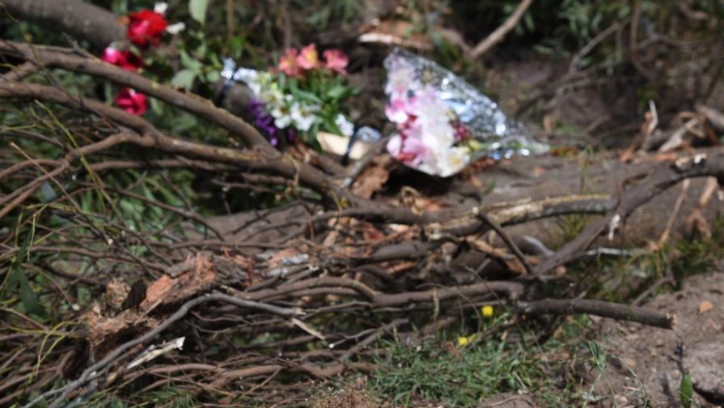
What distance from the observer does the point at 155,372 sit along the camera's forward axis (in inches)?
87.1

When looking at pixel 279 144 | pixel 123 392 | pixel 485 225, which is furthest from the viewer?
pixel 279 144

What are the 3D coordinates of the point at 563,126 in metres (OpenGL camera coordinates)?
(1.14, 0.44, -4.47)

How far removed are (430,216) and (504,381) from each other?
78 centimetres

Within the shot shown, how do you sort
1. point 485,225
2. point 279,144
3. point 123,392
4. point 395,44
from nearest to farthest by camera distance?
1. point 123,392
2. point 485,225
3. point 279,144
4. point 395,44

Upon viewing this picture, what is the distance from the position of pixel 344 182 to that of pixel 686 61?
2786 mm

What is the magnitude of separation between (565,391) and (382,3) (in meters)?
3.11

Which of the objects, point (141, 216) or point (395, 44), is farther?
point (395, 44)

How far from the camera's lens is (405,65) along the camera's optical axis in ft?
11.7

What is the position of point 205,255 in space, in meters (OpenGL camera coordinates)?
(-0.46, -0.15, -2.32)

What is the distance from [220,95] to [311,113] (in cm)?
51

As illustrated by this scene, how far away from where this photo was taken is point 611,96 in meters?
4.81

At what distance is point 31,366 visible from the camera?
227 centimetres

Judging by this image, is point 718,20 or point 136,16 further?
point 718,20

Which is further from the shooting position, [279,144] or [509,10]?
[509,10]

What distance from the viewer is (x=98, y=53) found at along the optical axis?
396cm

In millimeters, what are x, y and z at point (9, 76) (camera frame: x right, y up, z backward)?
(-1102, 398, -2500)

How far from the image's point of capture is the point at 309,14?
4.77 m

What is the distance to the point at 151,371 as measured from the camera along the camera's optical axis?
2.19 metres

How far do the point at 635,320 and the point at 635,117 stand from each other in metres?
2.69

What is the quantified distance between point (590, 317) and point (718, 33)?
2753 millimetres

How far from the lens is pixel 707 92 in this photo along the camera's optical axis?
14.8ft

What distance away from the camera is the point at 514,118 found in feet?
13.5
